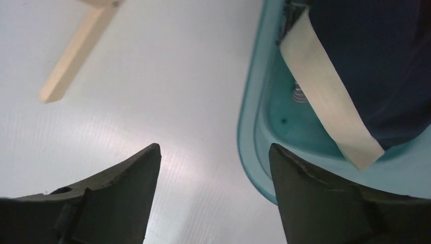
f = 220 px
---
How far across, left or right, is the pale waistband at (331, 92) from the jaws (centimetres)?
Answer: Should be 10.9 cm right.
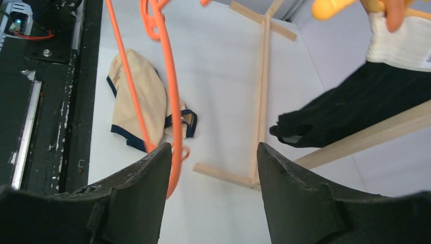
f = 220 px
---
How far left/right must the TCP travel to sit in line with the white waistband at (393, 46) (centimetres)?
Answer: Roughly 18.8 cm right.
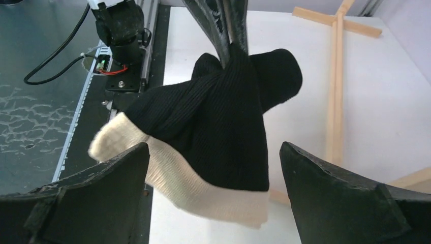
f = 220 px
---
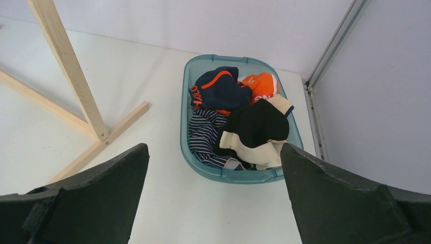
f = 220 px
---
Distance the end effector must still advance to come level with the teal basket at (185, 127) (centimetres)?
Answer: Approx. 18.7 cm.
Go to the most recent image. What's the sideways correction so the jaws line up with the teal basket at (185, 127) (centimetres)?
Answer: Roughly 6.1 cm left for the teal basket at (185, 127).
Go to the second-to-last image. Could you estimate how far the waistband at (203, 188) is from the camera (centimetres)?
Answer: Roughly 16.3 cm.
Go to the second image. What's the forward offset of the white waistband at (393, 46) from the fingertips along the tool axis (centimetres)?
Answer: It's 12.4 cm.
